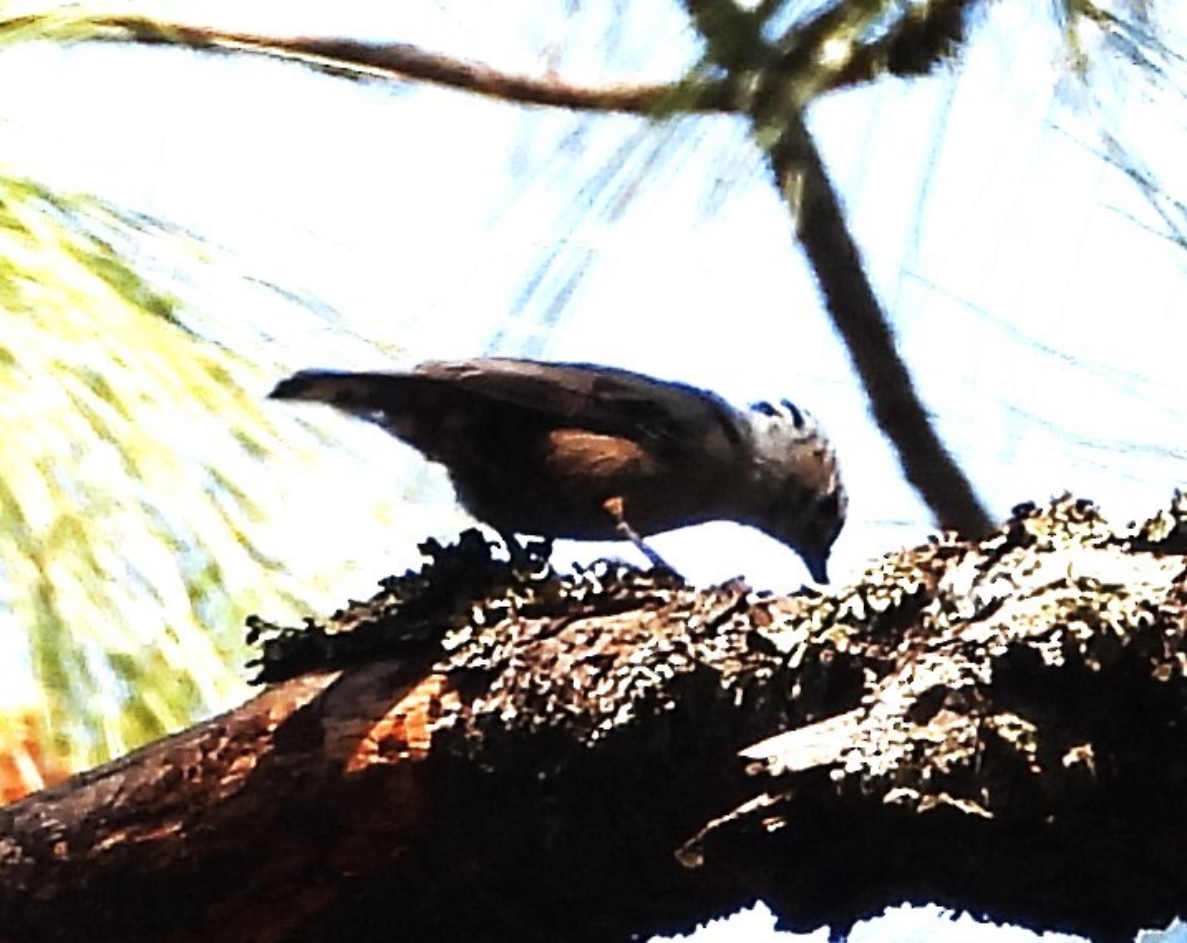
the bird at pixel (599, 451) size along longest axis (inches): 4
